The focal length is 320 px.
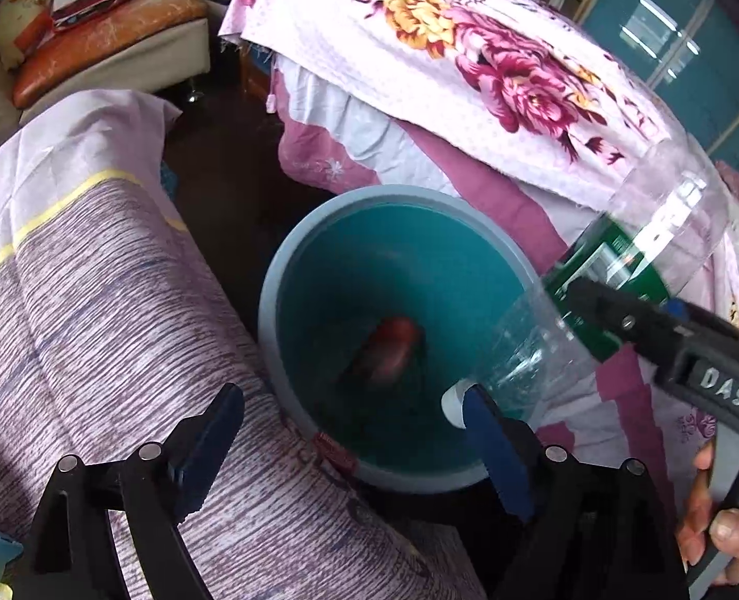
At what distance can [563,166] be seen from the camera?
0.22m

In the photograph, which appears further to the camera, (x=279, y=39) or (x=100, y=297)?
(x=279, y=39)

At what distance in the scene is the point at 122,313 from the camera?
0.12 metres

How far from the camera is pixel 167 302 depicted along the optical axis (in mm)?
128

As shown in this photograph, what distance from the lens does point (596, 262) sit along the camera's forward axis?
118 mm

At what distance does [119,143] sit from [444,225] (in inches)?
11.40

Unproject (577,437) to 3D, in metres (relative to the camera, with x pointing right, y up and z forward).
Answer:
(0.304, -0.196, 0.356)

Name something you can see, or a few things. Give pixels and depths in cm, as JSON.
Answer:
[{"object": "teal bin", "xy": [277, 258], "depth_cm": 20.0}]

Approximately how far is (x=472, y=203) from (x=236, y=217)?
0.64m

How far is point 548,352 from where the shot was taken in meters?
0.14

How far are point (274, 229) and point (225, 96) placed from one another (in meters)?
0.65

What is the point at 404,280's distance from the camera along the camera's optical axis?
0.35 m

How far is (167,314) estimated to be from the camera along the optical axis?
125mm

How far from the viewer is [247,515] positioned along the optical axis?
0.10 meters

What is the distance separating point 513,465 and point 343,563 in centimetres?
8.9

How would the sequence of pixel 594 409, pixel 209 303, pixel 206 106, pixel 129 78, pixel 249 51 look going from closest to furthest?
1. pixel 209 303
2. pixel 594 409
3. pixel 249 51
4. pixel 129 78
5. pixel 206 106

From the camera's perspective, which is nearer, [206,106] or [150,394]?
[150,394]

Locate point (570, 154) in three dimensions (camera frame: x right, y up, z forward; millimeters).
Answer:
(170, 122, 207)
